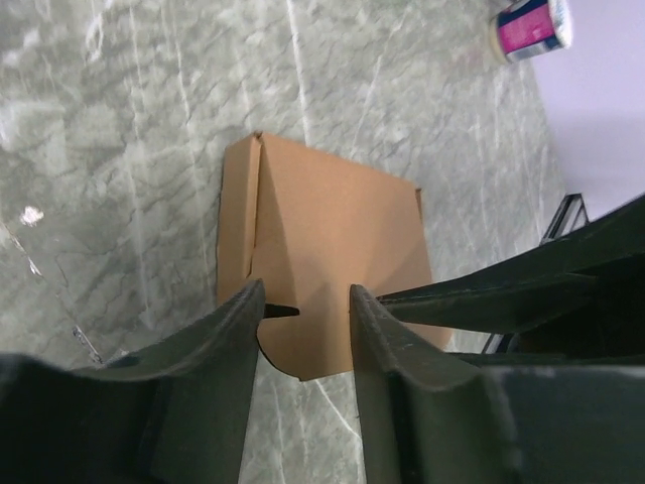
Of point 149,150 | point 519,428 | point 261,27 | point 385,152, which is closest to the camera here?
point 519,428

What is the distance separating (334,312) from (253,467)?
0.088m

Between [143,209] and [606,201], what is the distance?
674 mm

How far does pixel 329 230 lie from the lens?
7.22 inches

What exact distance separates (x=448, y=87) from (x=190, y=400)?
1.187 feet

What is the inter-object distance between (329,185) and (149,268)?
9.0cm

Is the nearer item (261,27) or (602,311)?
(602,311)

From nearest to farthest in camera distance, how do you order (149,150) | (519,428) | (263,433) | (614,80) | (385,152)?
(519,428)
(149,150)
(263,433)
(385,152)
(614,80)

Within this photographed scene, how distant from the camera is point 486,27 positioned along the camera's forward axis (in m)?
0.427

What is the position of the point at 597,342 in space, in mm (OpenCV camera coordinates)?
(105, 37, 148)

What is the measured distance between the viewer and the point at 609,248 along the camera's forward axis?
0.430 feet

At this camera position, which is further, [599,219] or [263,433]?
[263,433]

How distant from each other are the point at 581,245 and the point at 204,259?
6.01 inches

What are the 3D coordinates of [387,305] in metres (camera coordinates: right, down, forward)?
(0.028, 0.026, 0.169)

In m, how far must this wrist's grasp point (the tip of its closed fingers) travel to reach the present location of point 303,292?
0.015

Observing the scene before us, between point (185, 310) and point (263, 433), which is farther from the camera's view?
point (263, 433)

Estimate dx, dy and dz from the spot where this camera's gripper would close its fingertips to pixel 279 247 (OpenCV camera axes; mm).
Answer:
(-11, -16, 13)

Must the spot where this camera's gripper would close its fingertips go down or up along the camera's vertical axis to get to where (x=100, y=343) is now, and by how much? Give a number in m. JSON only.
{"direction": "down", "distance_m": 0.020}

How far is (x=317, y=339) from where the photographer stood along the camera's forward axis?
0.166 metres

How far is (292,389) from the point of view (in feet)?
0.687

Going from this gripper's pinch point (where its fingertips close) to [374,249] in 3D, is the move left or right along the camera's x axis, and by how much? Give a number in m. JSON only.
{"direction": "right", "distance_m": 0.034}

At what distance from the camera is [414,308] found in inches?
6.42

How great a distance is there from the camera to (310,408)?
217 mm

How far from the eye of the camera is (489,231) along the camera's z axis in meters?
0.387

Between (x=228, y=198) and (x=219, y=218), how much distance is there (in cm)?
1.3

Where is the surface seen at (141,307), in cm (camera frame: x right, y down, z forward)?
(-7.4, 2.6, 16.1)

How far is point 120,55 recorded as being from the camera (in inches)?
6.46
